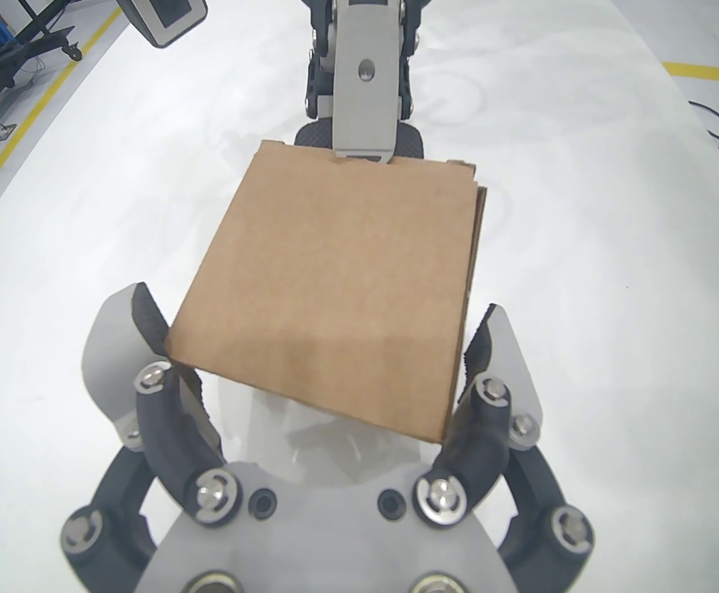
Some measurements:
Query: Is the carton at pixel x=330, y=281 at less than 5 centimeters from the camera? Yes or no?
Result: no
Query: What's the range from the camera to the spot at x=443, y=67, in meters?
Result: around 0.268 meters
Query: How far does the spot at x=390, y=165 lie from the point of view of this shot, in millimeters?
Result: around 113 millimeters
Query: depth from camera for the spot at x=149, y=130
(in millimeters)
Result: around 243 millimeters
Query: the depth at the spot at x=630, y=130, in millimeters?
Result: around 233 millimeters
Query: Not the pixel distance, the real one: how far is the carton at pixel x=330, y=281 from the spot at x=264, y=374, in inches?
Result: around 1.4 inches
